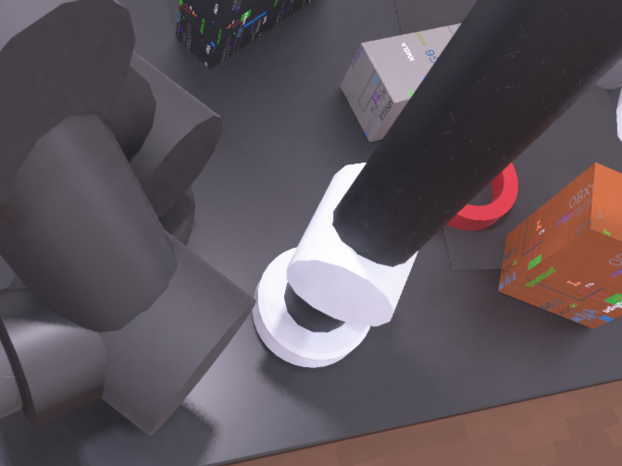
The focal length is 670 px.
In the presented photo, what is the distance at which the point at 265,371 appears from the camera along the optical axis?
559mm

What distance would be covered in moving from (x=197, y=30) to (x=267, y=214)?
19.3 centimetres

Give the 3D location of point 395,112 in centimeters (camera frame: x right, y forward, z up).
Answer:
(8.2, 64.6, 11.7)

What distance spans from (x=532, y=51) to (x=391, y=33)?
1.781 feet

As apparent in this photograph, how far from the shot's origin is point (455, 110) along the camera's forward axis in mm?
289

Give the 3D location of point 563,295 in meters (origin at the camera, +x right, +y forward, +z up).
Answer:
(0.237, 0.621, -0.059)

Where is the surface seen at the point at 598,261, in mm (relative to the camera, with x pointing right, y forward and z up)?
(242, 558, -24)

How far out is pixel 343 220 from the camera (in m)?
0.41

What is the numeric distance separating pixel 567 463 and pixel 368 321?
1.09m

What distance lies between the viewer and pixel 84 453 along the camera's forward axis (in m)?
0.50

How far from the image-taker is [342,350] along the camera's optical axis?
0.55 metres

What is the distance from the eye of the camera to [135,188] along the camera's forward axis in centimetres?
32.2

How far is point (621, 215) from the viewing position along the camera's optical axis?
1.757 ft

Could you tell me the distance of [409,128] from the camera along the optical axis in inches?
12.71

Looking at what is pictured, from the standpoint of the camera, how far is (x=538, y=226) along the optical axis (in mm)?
616
